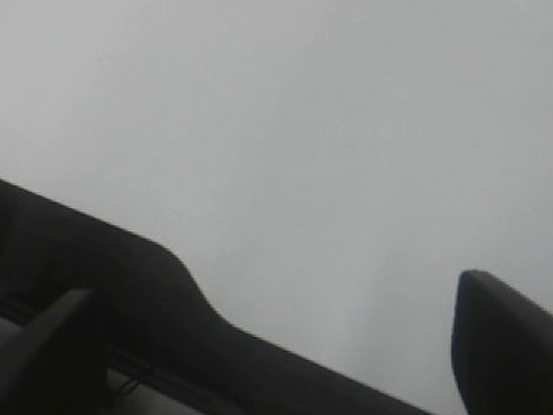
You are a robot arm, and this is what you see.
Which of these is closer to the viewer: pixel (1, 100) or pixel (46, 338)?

pixel (46, 338)

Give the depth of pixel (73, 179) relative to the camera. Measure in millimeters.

approx. 351 mm

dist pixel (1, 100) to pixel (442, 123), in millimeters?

approx. 259 mm

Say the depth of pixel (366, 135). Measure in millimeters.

approx. 339 mm

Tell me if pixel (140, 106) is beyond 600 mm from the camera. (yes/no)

no

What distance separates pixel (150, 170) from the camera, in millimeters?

approx. 348 mm

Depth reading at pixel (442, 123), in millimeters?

approx. 337 mm

